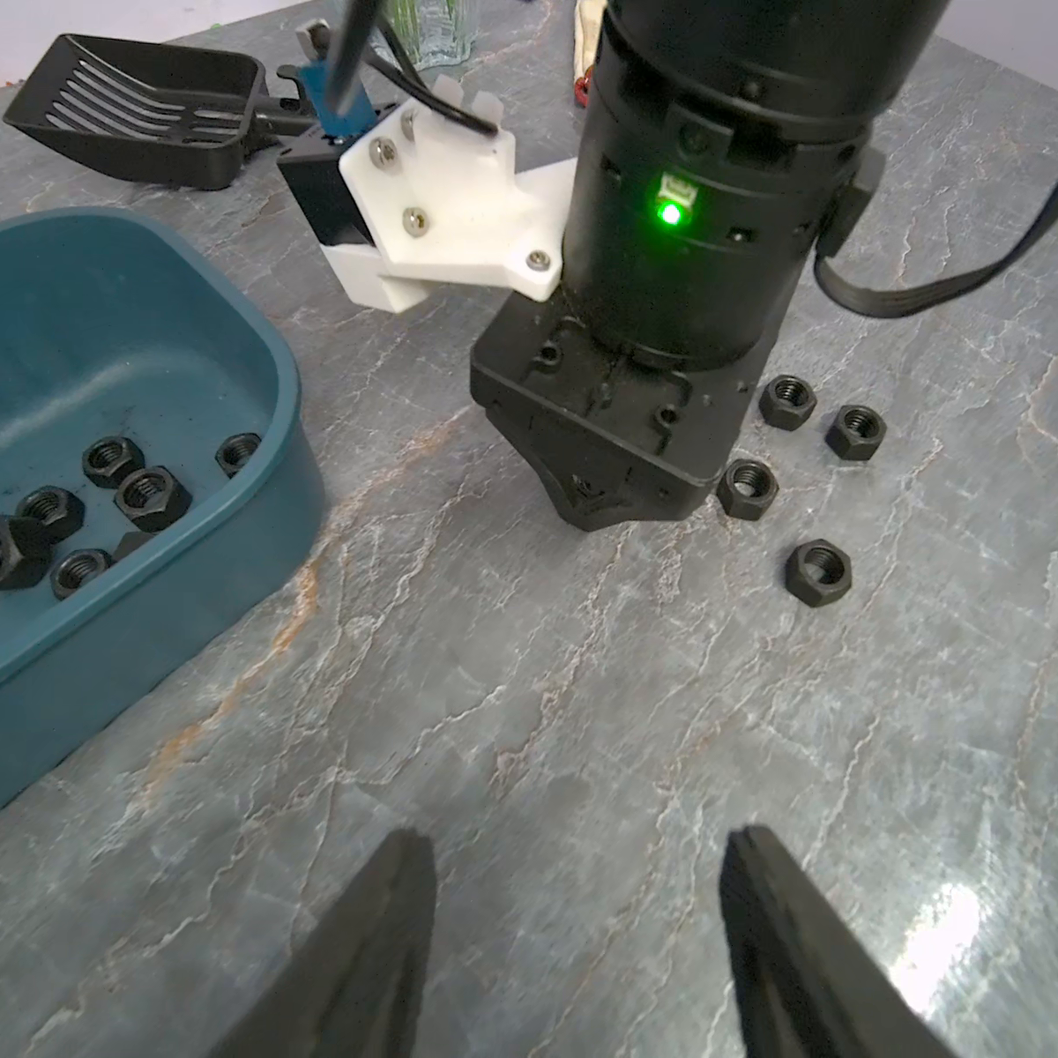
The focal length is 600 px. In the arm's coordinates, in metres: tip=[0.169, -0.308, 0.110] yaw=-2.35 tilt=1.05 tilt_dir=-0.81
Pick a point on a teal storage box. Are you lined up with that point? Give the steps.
Teal storage box: at (285, 368)
Spot straight below the gripper: (554, 894)
Error right in the image ≈ -0.088 m
Error up in the image ≈ 0.130 m
Image right, in the arm's axes = (cos(yaw), sin(yaw)) = (cos(-2.35), sin(-2.35)) = (-0.703, -0.711)
Image up, in the arm's axes = (-sin(yaw), cos(yaw)) = (0.711, -0.703)
Move = error right × image right + error up × image up = -0.088 × (-0.703, -0.711) + 0.130 × (0.711, -0.703) = (0.154, -0.029) m
Goal = tip + move = (0.169, -0.308) + (0.154, -0.029) = (0.323, -0.337) m
Length of the move = √(0.154² + (-0.029)²) = 0.157 m
Lined up (within 0.02 m)? 0.157 ≥ 0.02, so no
